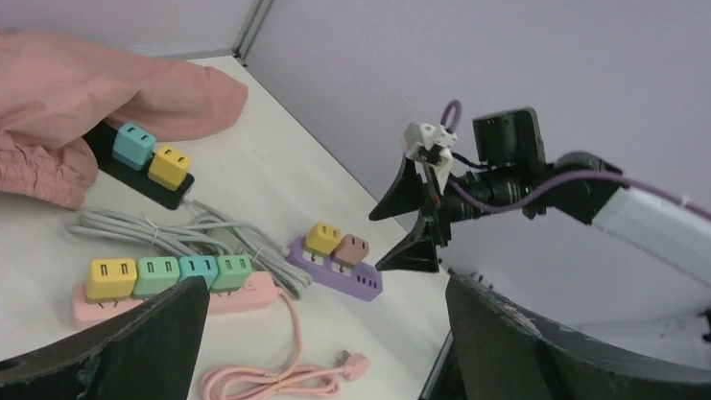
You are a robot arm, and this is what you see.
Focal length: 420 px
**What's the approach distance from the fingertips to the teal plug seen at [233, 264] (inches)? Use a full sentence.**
The approach-axis offset between the TCP and the teal plug seen at [233, 264] is 7.4 in.

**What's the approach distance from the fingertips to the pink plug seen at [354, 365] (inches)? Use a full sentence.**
The approach-axis offset between the TCP and the pink plug seen at [354, 365] is 4.8 in.

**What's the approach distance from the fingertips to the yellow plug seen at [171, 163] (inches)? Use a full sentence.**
The approach-axis offset between the TCP and the yellow plug seen at [171, 163] is 12.0 in.

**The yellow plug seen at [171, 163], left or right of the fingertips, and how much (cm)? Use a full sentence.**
Centering the tool tip on the yellow plug seen at [171, 163] calls for a sideways translation of 19.3 cm to the left.

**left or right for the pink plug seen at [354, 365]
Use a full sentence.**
In the photo, the pink plug seen at [354, 365] is found to the right of the gripper.

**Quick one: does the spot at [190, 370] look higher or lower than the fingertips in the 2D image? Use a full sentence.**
In the 2D image, the spot at [190, 370] appears lower than the fingertips.

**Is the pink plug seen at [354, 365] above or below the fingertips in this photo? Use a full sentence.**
The pink plug seen at [354, 365] appears below the fingertips in the photo.

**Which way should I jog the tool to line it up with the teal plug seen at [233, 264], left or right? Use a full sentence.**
The teal plug seen at [233, 264] lies to the gripper's left.

